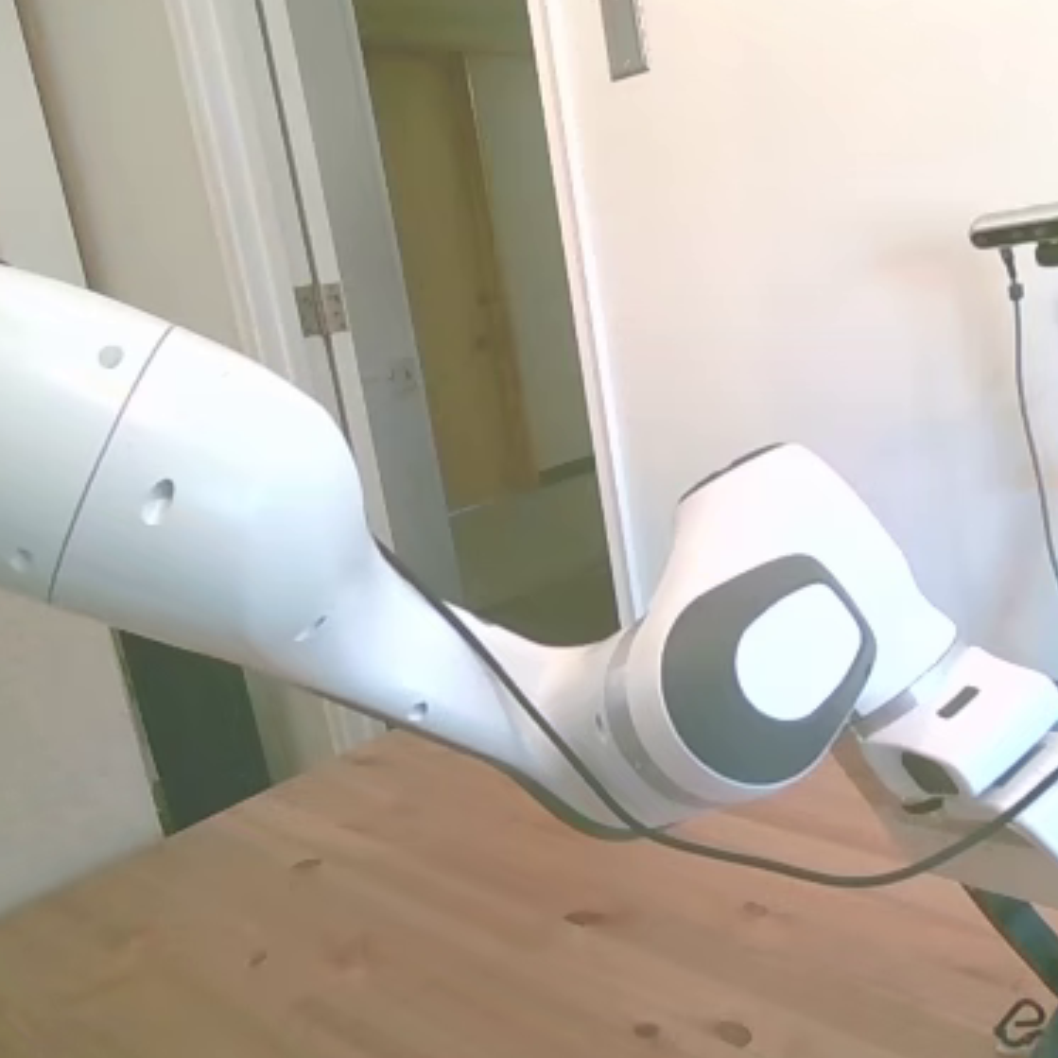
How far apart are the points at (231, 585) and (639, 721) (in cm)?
17.1
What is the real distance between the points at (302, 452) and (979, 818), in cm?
34.2
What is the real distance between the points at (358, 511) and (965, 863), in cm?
34.9
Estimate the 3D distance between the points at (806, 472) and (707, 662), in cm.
12.2
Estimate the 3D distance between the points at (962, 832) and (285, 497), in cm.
35.5
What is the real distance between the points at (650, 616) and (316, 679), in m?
0.14
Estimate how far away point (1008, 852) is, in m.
0.51
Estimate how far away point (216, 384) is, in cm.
37.6
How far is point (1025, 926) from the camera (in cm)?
59.3
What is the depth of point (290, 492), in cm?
38.3
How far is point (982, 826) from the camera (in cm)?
52.2
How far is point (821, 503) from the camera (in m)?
0.51
